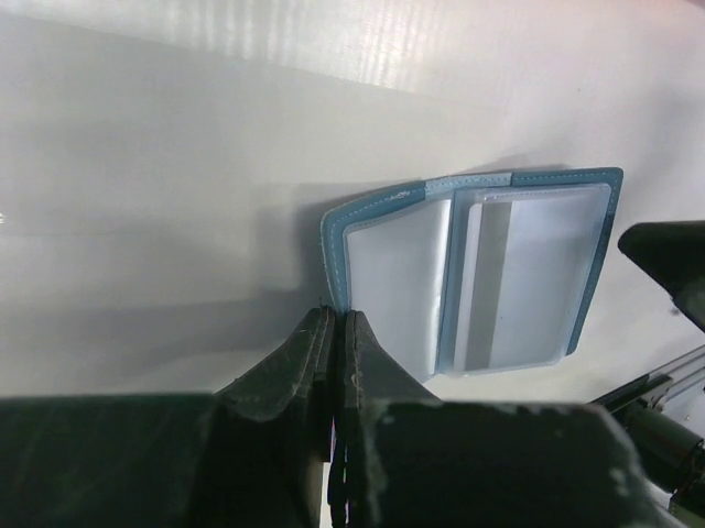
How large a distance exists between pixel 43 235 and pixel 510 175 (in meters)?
0.164

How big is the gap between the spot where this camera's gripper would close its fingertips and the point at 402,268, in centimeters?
3.3

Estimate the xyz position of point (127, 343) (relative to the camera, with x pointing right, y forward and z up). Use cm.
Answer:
(-6.7, 12.5, -2.2)

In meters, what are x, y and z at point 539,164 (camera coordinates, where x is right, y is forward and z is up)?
(0.086, 0.202, 0.049)

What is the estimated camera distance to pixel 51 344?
0.114 metres

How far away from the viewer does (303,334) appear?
0.368 feet

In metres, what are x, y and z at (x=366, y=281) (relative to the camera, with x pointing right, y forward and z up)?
(0.003, 0.155, -0.005)

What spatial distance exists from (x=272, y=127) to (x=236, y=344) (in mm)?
72

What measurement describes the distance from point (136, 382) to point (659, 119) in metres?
0.298

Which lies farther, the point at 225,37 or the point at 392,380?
the point at 225,37

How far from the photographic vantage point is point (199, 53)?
10.7 centimetres

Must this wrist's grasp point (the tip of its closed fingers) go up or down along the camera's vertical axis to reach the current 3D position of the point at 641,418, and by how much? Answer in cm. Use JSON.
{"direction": "down", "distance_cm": 12.9}

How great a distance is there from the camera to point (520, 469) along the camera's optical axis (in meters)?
0.030

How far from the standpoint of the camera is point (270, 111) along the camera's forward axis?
0.403 ft

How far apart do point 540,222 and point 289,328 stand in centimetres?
11.1

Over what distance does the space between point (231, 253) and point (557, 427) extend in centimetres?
11.5

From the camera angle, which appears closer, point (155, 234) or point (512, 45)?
point (155, 234)

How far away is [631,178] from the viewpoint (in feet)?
0.847

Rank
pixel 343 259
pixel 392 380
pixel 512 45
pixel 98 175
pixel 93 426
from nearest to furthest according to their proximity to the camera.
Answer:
1. pixel 93 426
2. pixel 392 380
3. pixel 98 175
4. pixel 343 259
5. pixel 512 45

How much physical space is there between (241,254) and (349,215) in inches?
1.43

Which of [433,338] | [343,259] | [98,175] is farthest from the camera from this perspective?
[433,338]

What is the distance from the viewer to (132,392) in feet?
0.432

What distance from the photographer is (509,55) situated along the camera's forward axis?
16.6 centimetres

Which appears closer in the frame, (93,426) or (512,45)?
(93,426)

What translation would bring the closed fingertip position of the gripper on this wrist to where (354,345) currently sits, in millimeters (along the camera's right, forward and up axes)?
(4, -46, -2)

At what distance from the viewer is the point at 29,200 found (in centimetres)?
9.9

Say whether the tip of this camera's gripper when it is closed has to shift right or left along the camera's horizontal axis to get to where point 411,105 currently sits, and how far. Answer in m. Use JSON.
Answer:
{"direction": "right", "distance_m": 0.023}
